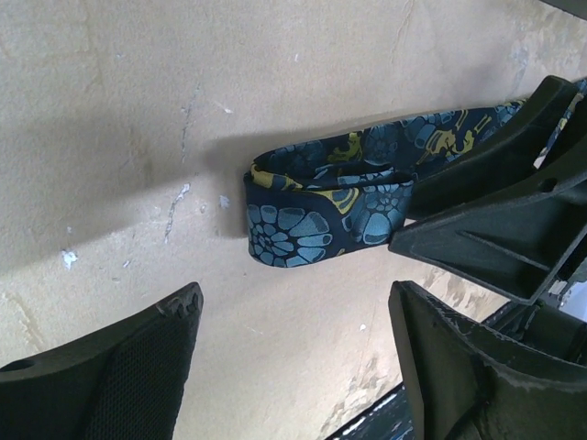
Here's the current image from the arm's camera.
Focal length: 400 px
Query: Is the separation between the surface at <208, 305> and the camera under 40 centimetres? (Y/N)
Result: Y.
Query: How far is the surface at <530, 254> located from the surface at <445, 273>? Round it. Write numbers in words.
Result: Seventeen centimetres.
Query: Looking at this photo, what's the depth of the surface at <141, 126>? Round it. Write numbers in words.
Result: Seventeen centimetres.
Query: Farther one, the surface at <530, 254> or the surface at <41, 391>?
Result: The surface at <530, 254>.
